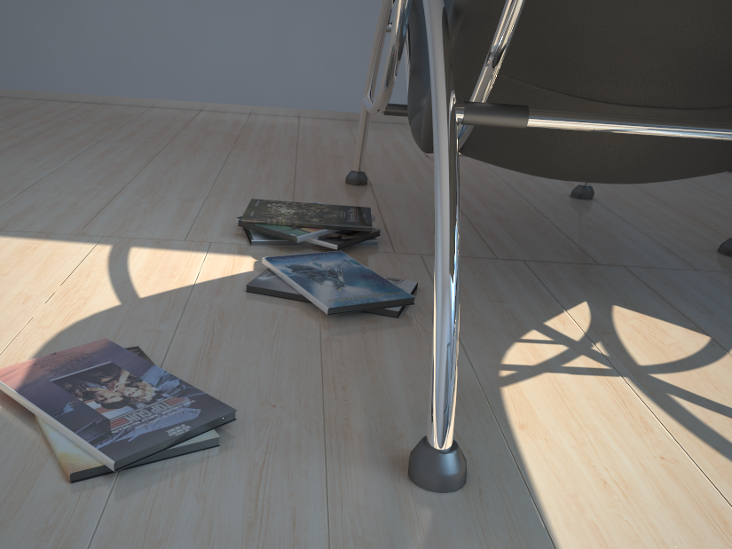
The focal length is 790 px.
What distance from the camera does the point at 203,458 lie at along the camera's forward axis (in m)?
0.97

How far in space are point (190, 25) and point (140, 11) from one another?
245 millimetres

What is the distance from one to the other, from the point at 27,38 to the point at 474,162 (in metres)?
2.31

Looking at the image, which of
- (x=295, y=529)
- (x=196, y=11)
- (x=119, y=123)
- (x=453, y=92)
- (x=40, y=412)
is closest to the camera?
(x=295, y=529)

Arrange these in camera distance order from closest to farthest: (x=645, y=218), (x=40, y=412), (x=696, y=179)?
(x=40, y=412) → (x=645, y=218) → (x=696, y=179)

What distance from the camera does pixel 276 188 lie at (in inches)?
96.3

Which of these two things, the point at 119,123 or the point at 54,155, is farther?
the point at 119,123

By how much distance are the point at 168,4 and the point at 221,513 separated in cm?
344

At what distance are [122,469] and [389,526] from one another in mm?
327

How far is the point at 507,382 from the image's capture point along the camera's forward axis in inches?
49.6

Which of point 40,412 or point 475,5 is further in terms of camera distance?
point 475,5

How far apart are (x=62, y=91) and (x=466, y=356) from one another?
3259 millimetres

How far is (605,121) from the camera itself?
1089 mm

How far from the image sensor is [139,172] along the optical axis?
8.23 ft

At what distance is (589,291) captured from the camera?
173cm

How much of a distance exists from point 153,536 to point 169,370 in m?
0.40

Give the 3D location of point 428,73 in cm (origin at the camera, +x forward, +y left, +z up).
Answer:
(166, -13, 42)

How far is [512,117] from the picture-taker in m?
1.08

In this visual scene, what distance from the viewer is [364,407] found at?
114cm

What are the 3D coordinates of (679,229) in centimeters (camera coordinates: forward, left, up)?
(236, -92, 13)

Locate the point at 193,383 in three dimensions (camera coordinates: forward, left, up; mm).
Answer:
(1163, 257, -163)

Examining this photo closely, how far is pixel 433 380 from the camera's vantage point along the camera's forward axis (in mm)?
971

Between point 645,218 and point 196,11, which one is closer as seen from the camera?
point 645,218
